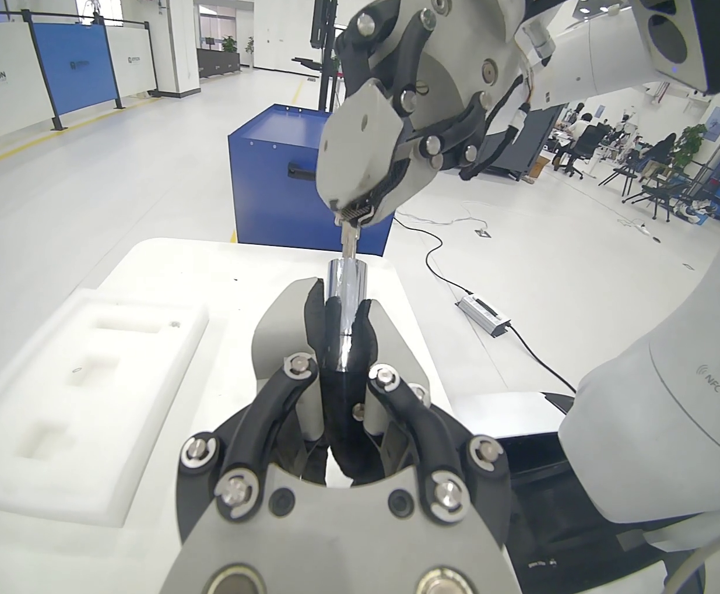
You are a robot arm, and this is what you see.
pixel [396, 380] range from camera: 0.08 metres
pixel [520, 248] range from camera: 2.55 metres
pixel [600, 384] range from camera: 0.37 metres
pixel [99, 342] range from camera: 0.35 metres
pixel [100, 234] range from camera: 1.56 metres
